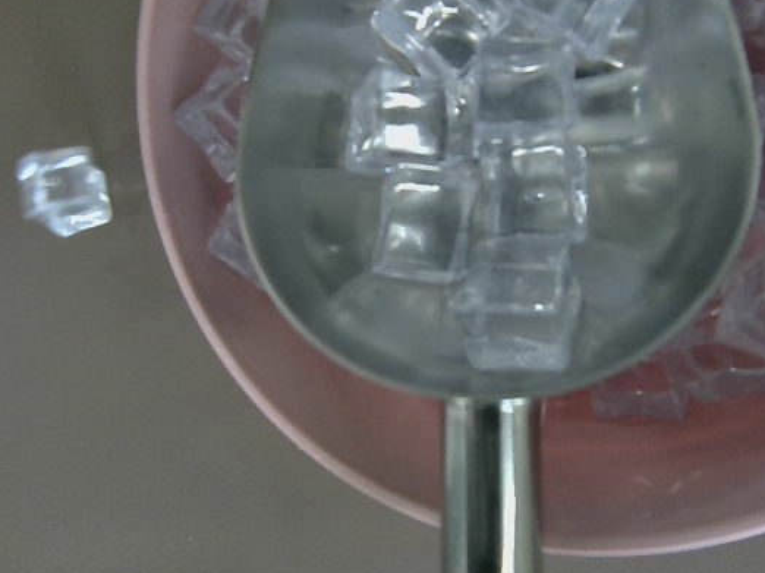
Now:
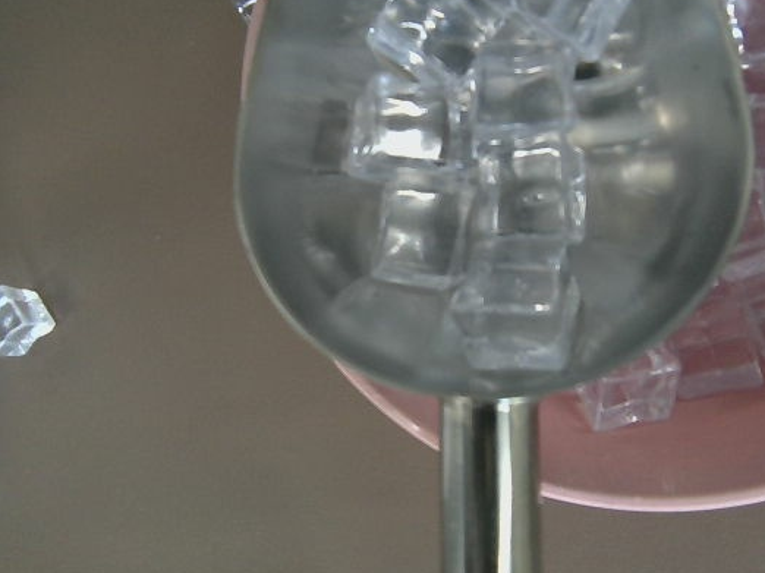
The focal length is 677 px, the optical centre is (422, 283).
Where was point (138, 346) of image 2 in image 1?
[54, 329]
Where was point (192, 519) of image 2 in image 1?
[115, 523]
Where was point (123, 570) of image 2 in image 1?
out of view
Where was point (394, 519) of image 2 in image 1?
[341, 526]
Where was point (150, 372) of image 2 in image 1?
[67, 359]
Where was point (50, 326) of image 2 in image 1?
out of view
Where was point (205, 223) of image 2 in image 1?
[133, 192]
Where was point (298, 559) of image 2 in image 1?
[233, 567]
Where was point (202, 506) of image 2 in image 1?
[126, 509]
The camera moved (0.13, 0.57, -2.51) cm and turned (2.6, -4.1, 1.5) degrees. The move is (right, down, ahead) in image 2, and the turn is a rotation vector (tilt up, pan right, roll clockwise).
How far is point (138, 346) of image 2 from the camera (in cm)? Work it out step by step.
Same point in image 1: (54, 329)
Lens distortion: small
With the camera's turn undone = (54, 329) rotated by (-2.6, 4.1, -1.5) degrees = (115, 367)
Disparity in x = 115 − 138 = -23 px
Pixels from centre = 115 − 422 = -307 px
Depth = (focal length × move right − pixels from centre × move ahead) ÷ disparity = (677 × 0.13 − (-307) × (-2.51)) ÷ (-23) = (88.01 − 770.57) ÷ (-23) = -682.56 ÷ (-23) = 29.7 cm
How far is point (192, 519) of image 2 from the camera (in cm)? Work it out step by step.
Same point in image 1: (115, 523)
Lens distortion: small
With the camera's turn undone = (115, 523) rotated by (-2.6, 4.1, -1.5) degrees = (174, 558)
Disparity in y = 558 − 519 = 39 px
Pixels from centre = 558 − 283 = 275 px
Depth = (focal length × move down − pixels from centre × move ahead) ÷ disparity = (677 × 0.57 − 275 × (-2.51)) ÷ 39 = (385.89 − (-690.25)) ÷ 39 = 1076.14 ÷ 39 = 27.6 cm
